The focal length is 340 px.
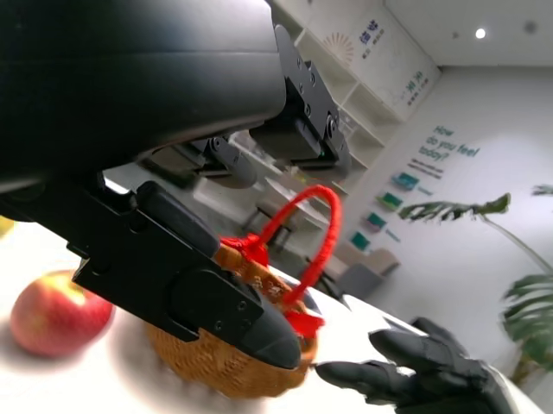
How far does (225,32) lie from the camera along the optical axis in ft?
0.246

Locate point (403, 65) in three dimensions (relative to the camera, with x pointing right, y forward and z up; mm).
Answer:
(1341, 3725, 1547)

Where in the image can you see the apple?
[51,313]

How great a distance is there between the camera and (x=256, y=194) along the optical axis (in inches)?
159.86

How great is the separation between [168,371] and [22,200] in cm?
30.1

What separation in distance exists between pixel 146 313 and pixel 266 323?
36mm

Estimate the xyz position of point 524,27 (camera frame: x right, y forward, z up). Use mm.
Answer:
(1937, 2708, 1440)

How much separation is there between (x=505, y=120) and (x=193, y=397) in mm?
3533

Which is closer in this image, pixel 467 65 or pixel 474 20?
pixel 474 20

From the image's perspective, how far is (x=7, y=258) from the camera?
0.327 meters

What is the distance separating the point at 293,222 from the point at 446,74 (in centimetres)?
240.5

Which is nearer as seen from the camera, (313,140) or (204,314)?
(204,314)

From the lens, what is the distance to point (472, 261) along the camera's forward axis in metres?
2.691

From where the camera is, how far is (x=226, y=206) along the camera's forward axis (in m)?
3.977

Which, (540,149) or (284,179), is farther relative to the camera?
(284,179)

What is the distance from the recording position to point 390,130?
4.112m

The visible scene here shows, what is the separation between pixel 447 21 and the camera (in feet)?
10.270

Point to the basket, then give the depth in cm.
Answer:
[232, 373], 29.3 cm

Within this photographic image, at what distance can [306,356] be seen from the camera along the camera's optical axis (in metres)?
0.290
